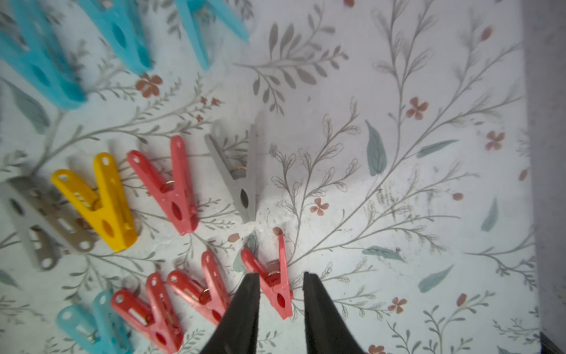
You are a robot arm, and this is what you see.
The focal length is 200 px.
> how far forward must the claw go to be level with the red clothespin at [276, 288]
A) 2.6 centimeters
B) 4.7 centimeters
A) 2.6 centimeters
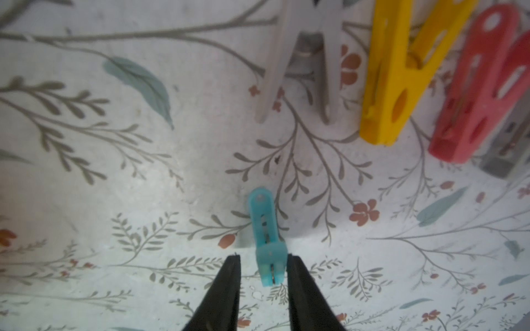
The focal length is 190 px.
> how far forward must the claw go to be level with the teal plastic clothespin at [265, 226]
0.9 centimeters
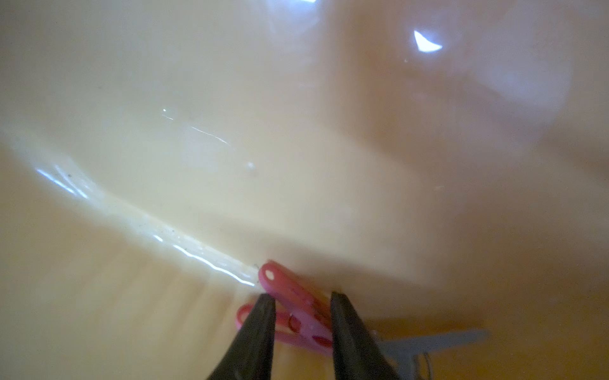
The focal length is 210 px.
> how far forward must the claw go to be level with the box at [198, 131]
1.5 centimeters
